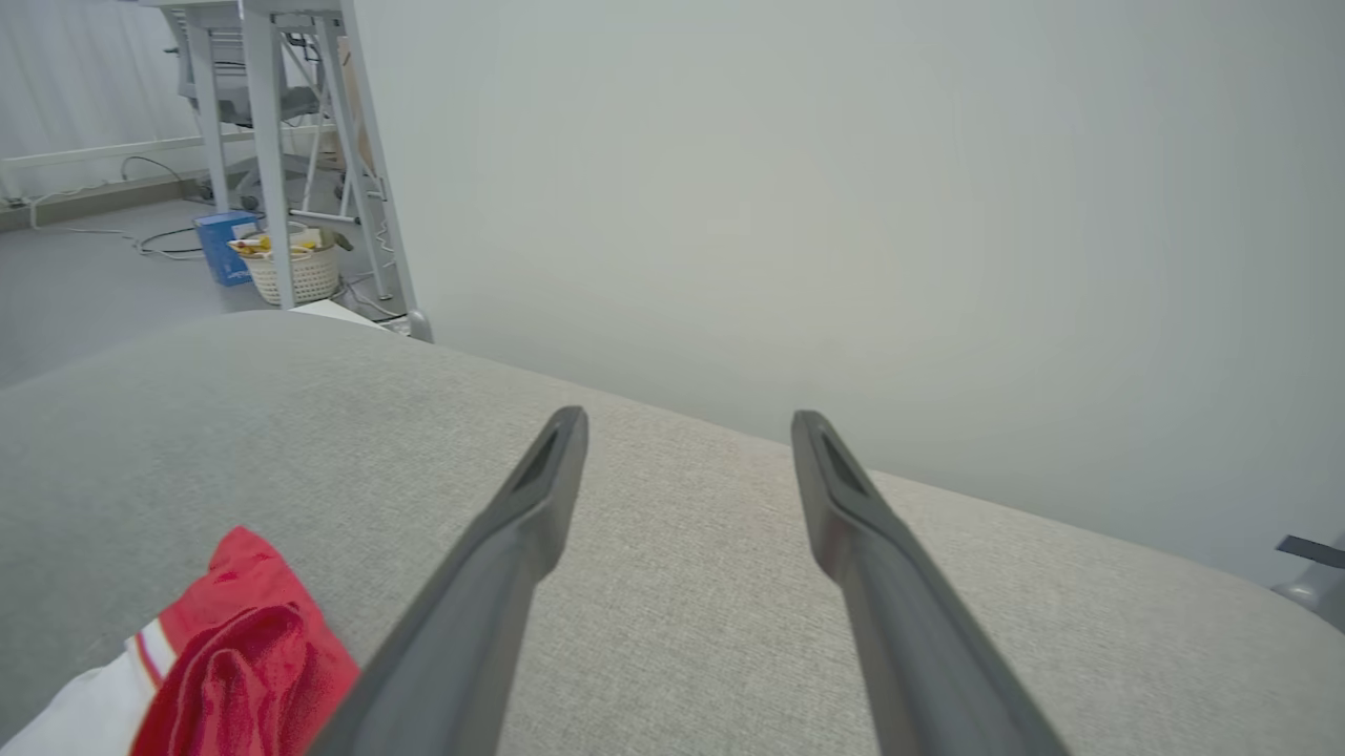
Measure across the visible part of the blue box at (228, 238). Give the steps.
Physical span ≈ 22.1 cm
Edges: (224, 213), (237, 284)
Apparent span = √((237 − 224)² + (284 − 213)²) = 72 px
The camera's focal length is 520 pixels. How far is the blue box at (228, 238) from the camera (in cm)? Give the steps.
Distance from the camera = focal length × physical span / apparent span = 520 × 22.1 / 72 = 159.6 cm
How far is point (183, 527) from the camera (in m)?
0.30
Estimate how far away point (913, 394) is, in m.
0.55
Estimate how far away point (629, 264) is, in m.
0.64
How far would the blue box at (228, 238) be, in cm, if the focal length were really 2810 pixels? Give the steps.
Distance from the camera = focal length × physical span / apparent span = 2810 × 22.1 / 72 = 862.5 cm
